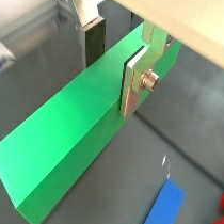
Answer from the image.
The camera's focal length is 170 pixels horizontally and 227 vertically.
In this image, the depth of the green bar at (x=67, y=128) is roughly 11 centimetres.
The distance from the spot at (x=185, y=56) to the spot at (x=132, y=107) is 30 centimetres.
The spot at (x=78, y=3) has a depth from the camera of 12 centimetres.
